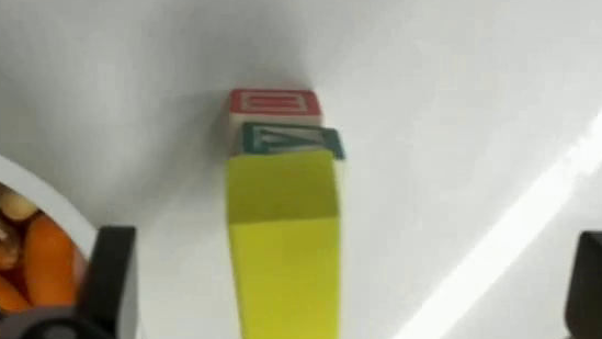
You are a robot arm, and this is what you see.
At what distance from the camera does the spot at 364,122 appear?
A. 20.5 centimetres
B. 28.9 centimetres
B
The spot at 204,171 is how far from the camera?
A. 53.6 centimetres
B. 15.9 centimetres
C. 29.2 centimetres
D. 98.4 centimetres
C
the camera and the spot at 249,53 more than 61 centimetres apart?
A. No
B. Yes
A
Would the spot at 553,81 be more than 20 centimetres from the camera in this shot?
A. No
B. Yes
B
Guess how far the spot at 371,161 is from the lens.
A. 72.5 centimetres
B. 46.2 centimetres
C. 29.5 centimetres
C
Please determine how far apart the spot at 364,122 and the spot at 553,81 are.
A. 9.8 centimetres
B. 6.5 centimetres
B
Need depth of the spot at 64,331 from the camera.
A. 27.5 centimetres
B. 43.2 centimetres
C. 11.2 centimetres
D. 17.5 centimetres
C
